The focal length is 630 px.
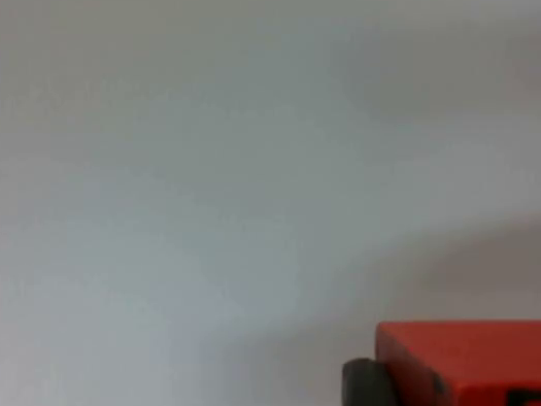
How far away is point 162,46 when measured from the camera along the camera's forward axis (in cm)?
16.0

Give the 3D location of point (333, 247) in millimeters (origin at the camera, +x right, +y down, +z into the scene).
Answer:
(16, 12, 160)

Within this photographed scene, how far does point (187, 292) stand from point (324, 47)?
0.071 metres

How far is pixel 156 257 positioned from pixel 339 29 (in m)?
0.074

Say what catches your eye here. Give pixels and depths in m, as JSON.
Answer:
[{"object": "red block", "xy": [497, 380], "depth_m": 0.076}]

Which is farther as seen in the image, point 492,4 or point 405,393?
point 492,4

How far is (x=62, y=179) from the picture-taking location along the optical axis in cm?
15.9

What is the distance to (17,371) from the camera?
0.519 ft

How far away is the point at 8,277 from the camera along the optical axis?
159 millimetres

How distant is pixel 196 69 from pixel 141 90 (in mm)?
15

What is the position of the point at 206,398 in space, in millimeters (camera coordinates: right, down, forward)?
(-16, 50, 159)

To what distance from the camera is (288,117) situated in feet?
0.526

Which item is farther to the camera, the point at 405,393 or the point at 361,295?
the point at 361,295

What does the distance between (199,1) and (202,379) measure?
9.5 cm

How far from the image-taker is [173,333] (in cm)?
15.9

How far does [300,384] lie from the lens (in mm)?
159

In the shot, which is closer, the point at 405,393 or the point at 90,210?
the point at 405,393

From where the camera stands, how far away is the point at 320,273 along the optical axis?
0.160 metres
